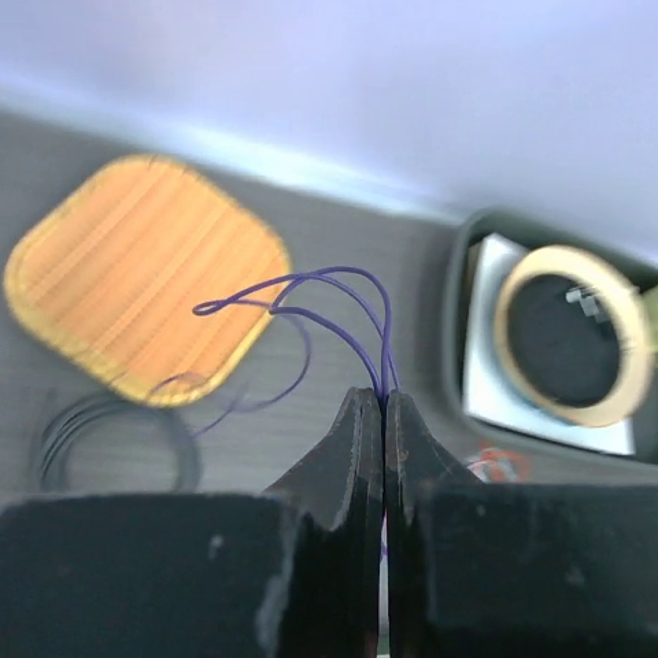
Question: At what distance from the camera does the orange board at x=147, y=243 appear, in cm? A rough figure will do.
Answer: 48 centimeters

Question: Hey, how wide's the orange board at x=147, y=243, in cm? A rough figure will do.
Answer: 20 centimeters

